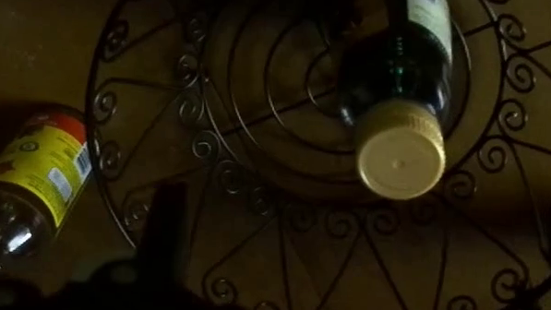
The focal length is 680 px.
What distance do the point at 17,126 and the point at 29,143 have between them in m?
0.075

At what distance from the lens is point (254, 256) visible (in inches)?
19.88

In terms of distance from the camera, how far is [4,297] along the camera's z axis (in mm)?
105

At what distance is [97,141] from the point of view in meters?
0.398

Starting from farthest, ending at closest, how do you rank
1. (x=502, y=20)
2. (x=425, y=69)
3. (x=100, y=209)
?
(x=100, y=209) > (x=502, y=20) > (x=425, y=69)

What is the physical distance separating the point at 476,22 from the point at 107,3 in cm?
24.8

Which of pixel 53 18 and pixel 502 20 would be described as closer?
pixel 502 20

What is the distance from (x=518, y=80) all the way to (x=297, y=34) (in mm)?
147

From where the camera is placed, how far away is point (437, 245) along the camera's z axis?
0.496m

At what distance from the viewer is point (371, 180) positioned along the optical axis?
0.855 feet

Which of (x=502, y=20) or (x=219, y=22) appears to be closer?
(x=502, y=20)

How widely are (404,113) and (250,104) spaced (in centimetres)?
24.4

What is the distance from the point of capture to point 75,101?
50.8 centimetres

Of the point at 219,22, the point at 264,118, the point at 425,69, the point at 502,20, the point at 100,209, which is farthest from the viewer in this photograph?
the point at 100,209

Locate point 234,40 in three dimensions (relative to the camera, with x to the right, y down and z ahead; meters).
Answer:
(-0.028, -0.079, 0.463)

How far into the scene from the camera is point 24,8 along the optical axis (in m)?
0.472

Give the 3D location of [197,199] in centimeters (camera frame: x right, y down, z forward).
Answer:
(-6.0, 3.4, 51.7)

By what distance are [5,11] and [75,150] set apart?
11.2cm

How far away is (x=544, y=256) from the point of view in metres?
0.432

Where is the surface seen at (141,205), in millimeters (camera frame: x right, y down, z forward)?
(-90, 34, 450)

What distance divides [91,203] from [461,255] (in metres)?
0.295

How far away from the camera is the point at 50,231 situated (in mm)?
431

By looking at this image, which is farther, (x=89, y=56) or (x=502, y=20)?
(x=89, y=56)
